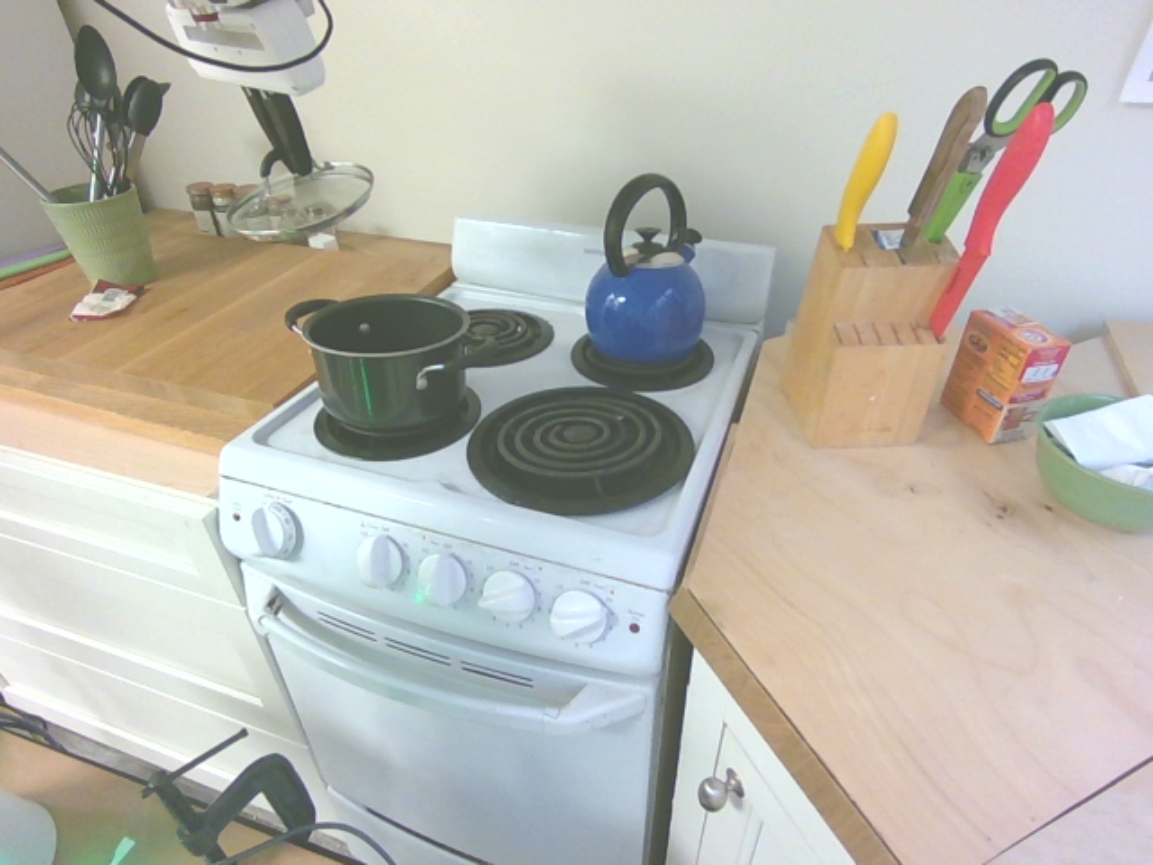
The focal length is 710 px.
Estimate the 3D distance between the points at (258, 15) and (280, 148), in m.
0.163
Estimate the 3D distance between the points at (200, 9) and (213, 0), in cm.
2.3
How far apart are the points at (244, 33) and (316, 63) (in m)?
0.070
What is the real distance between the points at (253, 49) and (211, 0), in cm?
4.9
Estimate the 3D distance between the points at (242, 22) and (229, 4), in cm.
1.7
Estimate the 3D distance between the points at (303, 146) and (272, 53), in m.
0.139
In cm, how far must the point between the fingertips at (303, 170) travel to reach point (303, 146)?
2.9
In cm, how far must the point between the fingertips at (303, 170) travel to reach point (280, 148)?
3.2
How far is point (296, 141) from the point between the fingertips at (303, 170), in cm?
3.7
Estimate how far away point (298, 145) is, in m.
0.755
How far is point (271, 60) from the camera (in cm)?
64.5
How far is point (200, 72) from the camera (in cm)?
74.7
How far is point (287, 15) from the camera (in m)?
0.626
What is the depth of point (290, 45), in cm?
63.3
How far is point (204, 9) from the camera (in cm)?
62.8
